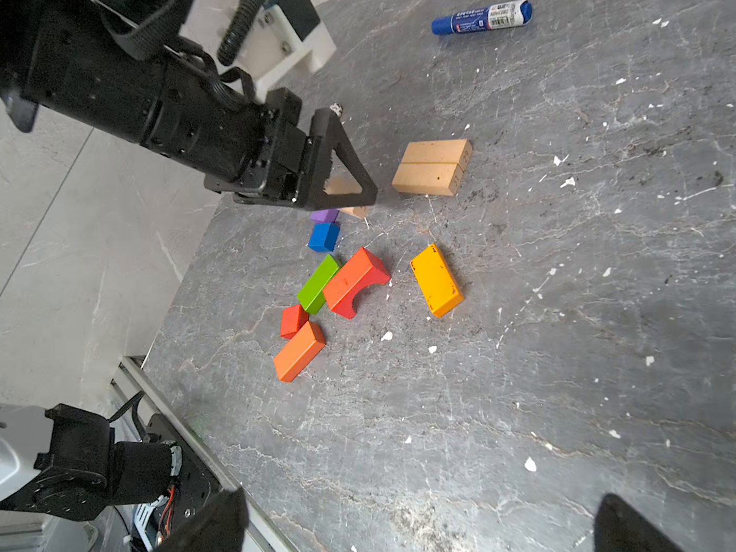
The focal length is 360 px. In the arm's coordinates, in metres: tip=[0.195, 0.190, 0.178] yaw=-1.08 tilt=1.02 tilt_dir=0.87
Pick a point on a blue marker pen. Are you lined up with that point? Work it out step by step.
Blue marker pen: at (513, 14)
Going straight down, the gripper lands at: (554, 493)
Error right in the image: about 0.035 m (as if seen from straight overhead; perspective puts the point's pixel left of the landing spot)
Error up in the image: about 0.407 m
Image right, in the arm's axes = (cos(yaw), sin(yaw)) = (cos(-1.08), sin(-1.08)) = (0.471, -0.882)
Image up, in the arm's axes = (-sin(yaw), cos(yaw)) = (0.882, 0.471)
Move = error right * image right + error up * image up = 0.035 * (0.471, -0.882) + 0.407 * (0.882, 0.471) = (0.375, 0.161) m
Target = tip + move = (0.195, 0.190) + (0.375, 0.161) = (0.570, 0.351) m
Distance to move = sqrt(0.375^2 + 0.161^2) = 0.408 m
Lined up (within 0.02 m)? 0.408 >= 0.02, so no
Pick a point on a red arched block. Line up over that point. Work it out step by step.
Red arched block: at (364, 271)
Going straight down, the gripper lands at: (554, 493)
Error right in the image: about -0.138 m
Error up in the image: about 0.178 m
Image right, in the arm's axes = (cos(yaw), sin(yaw)) = (cos(-1.08), sin(-1.08)) = (0.471, -0.882)
Image up, in the arm's axes = (-sin(yaw), cos(yaw)) = (0.882, 0.471)
Move = error right * image right + error up * image up = -0.138 * (0.471, -0.882) + 0.178 * (0.882, 0.471) = (0.092, 0.206) m
Target = tip + move = (0.195, 0.190) + (0.092, 0.206) = (0.287, 0.396) m
Distance to move = sqrt(0.092^2 + 0.206^2) = 0.226 m
Lined up before the move (within 0.02 m)? 0.226 >= 0.02, so no
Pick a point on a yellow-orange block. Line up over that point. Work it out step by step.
Yellow-orange block: at (439, 286)
Going straight down, the gripper lands at: (554, 493)
Error right in the image: about -0.068 m
Error up in the image: about 0.149 m
Image right, in the arm's axes = (cos(yaw), sin(yaw)) = (cos(-1.08), sin(-1.08)) = (0.471, -0.882)
Image up, in the arm's axes = (-sin(yaw), cos(yaw)) = (0.882, 0.471)
Move = error right * image right + error up * image up = -0.068 * (0.471, -0.882) + 0.149 * (0.882, 0.471) = (0.099, 0.130) m
Target = tip + move = (0.195, 0.190) + (0.099, 0.130) = (0.294, 0.320) m
Distance to move = sqrt(0.099^2 + 0.130^2) = 0.163 m
Lined up before the move (within 0.02 m)? 0.163 >= 0.02, so no
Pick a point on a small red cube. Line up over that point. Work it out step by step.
Small red cube: at (293, 320)
Going straight down, the gripper lands at: (554, 493)
Error right in the image: about -0.249 m
Error up in the image: about 0.162 m
Image right, in the arm's axes = (cos(yaw), sin(yaw)) = (cos(-1.08), sin(-1.08)) = (0.471, -0.882)
Image up, in the arm's axes = (-sin(yaw), cos(yaw)) = (0.882, 0.471)
Move = error right * image right + error up * image up = -0.249 * (0.471, -0.882) + 0.162 * (0.882, 0.471) = (0.026, 0.296) m
Target = tip + move = (0.195, 0.190) + (0.026, 0.296) = (0.221, 0.486) m
Distance to move = sqrt(0.026^2 + 0.296^2) = 0.297 m
Lined up before the move (within 0.02 m)? 0.297 >= 0.02, so no
